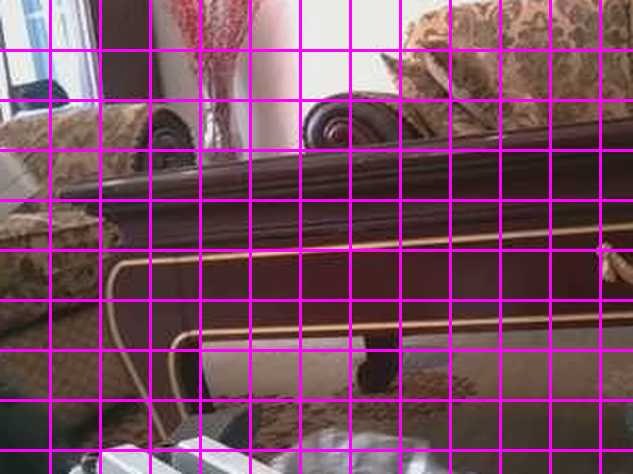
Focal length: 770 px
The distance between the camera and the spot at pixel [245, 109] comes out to 3.19 m.
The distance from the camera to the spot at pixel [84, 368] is 1.55 m.
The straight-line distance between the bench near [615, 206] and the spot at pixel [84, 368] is 1.14 m.
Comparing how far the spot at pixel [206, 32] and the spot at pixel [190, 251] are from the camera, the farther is the spot at pixel [206, 32].
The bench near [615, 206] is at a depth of 0.73 m.
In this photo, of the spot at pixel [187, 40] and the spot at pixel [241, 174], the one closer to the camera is the spot at pixel [241, 174].
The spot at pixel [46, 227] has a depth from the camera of 1.41 m.
